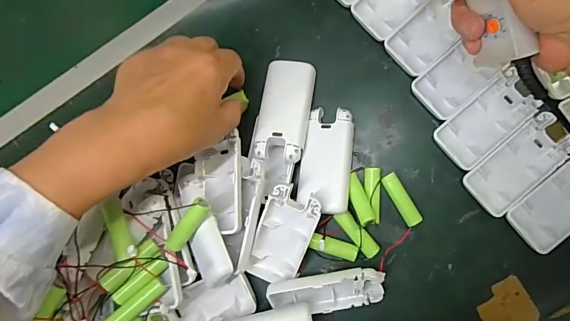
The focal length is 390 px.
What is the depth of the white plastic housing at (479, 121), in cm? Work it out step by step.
Edge pixels: (447, 155), (523, 89)
Real size ≈ 8.8 cm
Size in pixels = sqrt((523 - 447)^2 + (155 - 89)^2) = 101 px
Distance = focal length * real size / size in pixels = 390 * 8.8 / 101 = 34.0 cm
